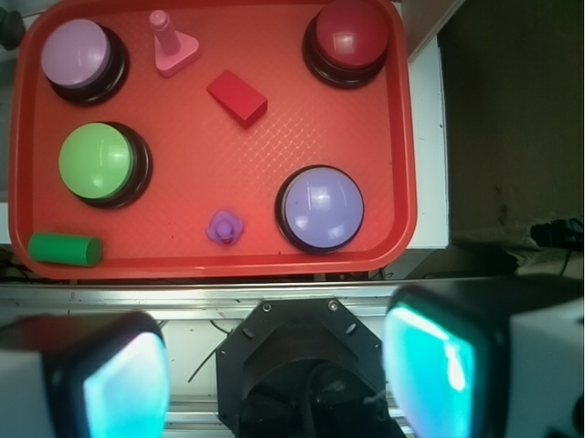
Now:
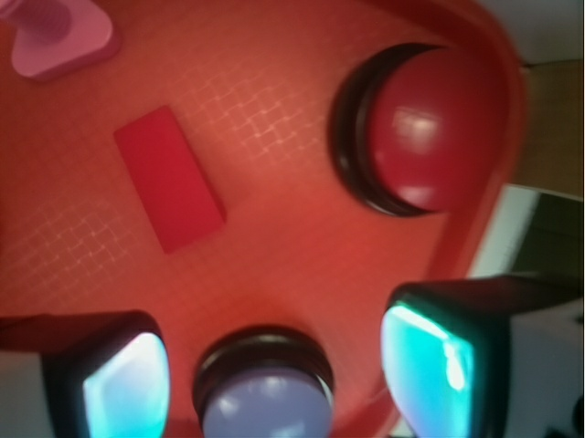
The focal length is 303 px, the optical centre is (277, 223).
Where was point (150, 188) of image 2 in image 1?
[230, 98]
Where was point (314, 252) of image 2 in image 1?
[320, 119]
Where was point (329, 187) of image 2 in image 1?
[315, 84]
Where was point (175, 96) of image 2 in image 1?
[230, 65]
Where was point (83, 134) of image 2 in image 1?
[192, 93]
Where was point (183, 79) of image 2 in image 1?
[231, 58]
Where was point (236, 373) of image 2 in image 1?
[297, 179]
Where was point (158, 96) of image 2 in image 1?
[222, 67]
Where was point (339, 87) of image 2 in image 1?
[303, 39]
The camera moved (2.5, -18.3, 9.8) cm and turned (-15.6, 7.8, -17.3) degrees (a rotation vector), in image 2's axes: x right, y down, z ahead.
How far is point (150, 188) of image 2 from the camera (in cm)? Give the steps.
Same point in image 1: (230, 98)
Lens distortion: small
Corrected for the turn = (230, 98) rotated by (15.6, -7.8, 17.3) degrees = (237, -36)
Parallax in y = -36 - 188 = -224 px
Pixels from centre = -36 - 223 = -259 px
Depth = (focal length * move down - pixels from centre * move ahead) / parallax = (303 * (-18.3) - (-259) * 9.8) / (-224) = (-5544.9 - (-2538.2)) / (-224) = -3006.7 / (-224) = 13.4 cm
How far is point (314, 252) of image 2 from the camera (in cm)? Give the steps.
Same point in image 1: (320, 119)
Lens distortion: small
Corrected for the turn = (320, 119) rotated by (15.6, -7.8, 17.3) degrees = (328, 33)
Parallax in y = 33 - 252 = -219 px
Pixels from centre = 33 - 223 = -190 px
Depth = (focal length * move down - pixels from centre * move ahead) / parallax = (303 * (-18.3) - (-190) * 9.8) / (-219) = (-5544.9 - (-1862)) / (-219) = -3682.9 / (-219) = 16.8 cm
